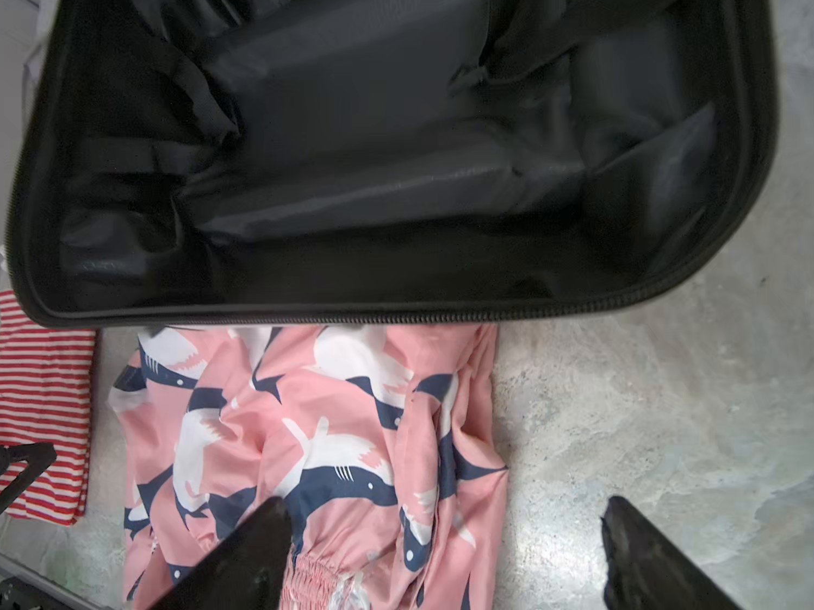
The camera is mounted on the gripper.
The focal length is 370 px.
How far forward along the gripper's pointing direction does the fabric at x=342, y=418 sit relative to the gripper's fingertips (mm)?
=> 128 millimeters
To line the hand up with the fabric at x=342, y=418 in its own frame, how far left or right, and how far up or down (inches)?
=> left: 2.5 inches and down: 3.4 inches
